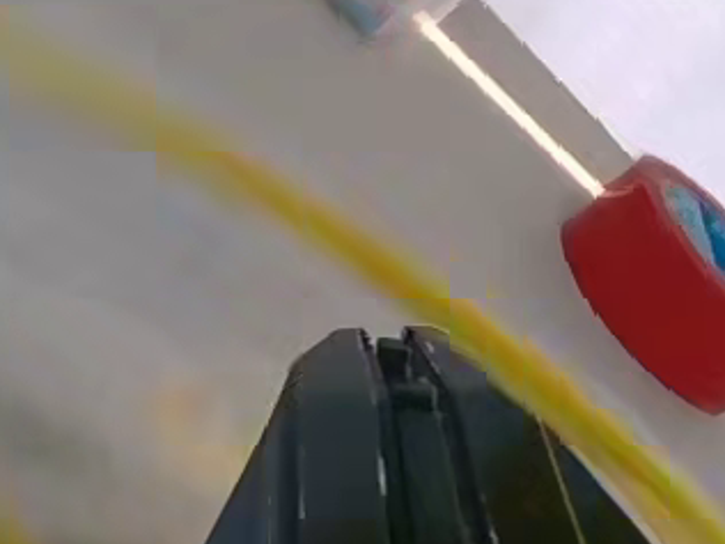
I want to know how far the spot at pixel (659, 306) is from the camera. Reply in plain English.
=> Around 36.5 centimetres.
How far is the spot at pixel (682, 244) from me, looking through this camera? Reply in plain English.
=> I'd estimate 36.4 centimetres.
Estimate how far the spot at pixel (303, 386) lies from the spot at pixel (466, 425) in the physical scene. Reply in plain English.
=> Roughly 1.5 centimetres.
